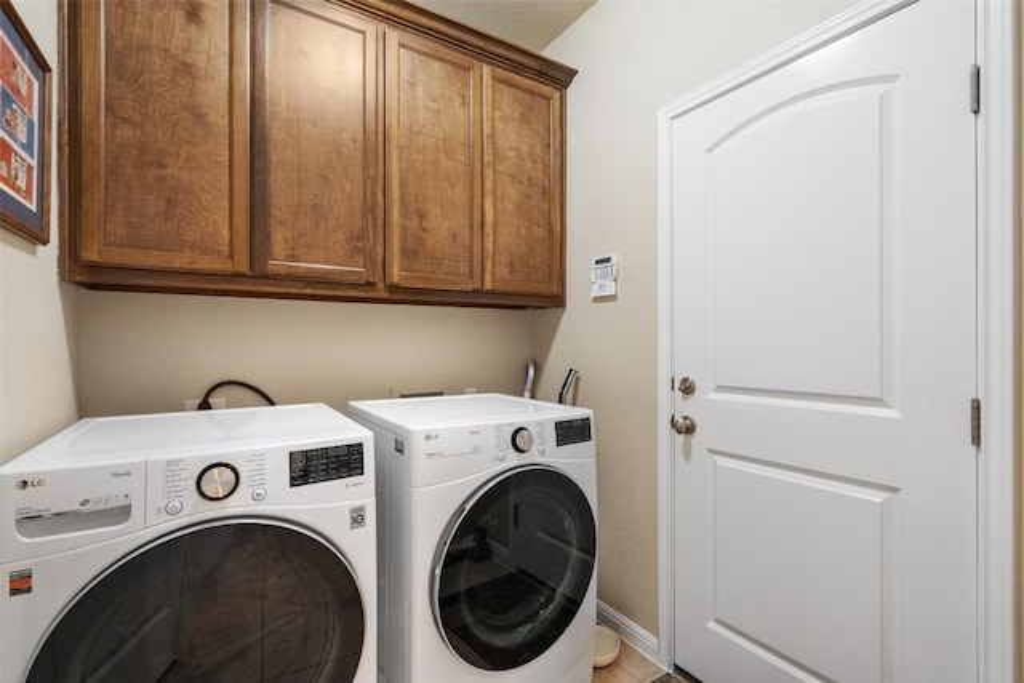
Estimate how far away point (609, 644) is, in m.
1.843
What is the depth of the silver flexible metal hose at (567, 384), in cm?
214.8
